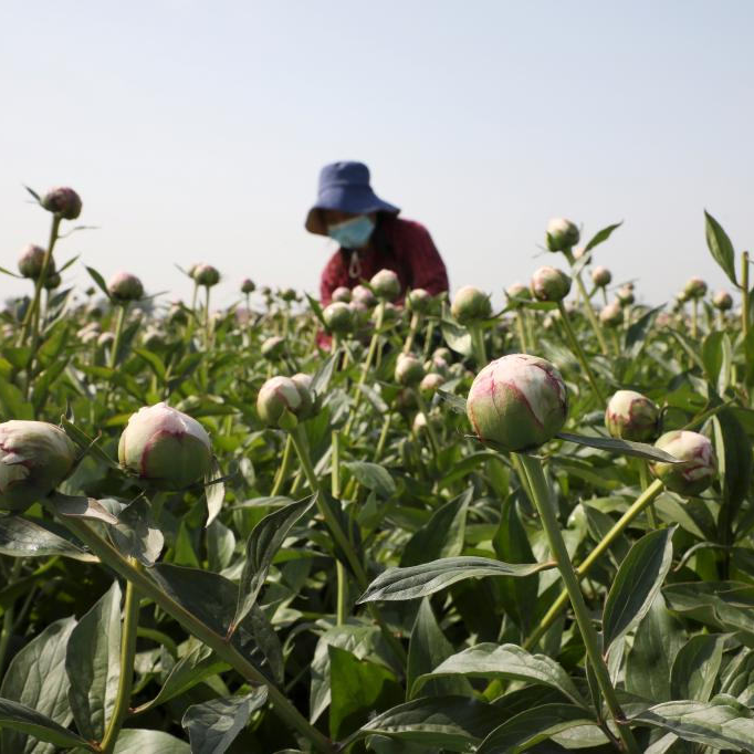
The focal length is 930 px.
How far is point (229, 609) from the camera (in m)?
0.94
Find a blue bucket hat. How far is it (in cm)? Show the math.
Position in the image: (345, 195)
Edge pixels: (305, 215), (372, 187)
Size in the image = √((372 - 305)² + (215 - 187)²) = 73 px
Physical size ≈ 26.4 cm
Depth = focal length · physical size / size in the image = 930 · 26.4 / 73 = 336.3 cm
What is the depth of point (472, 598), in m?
1.15
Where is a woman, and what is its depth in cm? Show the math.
Position in the image: (370, 236)
Edge pixels: (318, 188), (437, 293)
Size in the image = √((437 - 318)² + (293 - 188)²) = 159 px
Physical size ≈ 58.6 cm
Depth = focal length · physical size / size in the image = 930 · 58.6 / 159 = 342.8 cm
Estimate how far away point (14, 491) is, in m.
0.91
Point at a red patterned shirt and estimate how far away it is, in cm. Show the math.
Position in the image: (389, 255)
Edge pixels: (322, 270), (438, 252)
Size in the image = √((438 - 322)² + (270 - 252)²) = 117 px
Physical size ≈ 43.5 cm
Depth = focal length · physical size / size in the image = 930 · 43.5 / 117 = 345.8 cm
